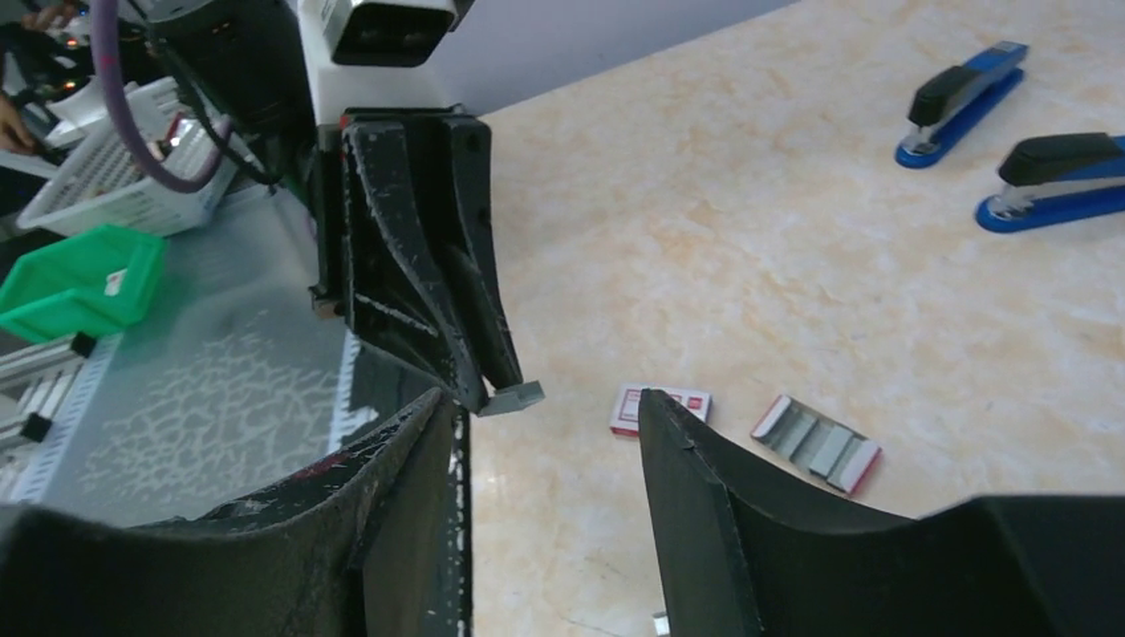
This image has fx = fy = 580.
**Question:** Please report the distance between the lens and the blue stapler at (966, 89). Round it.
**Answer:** around 47 cm

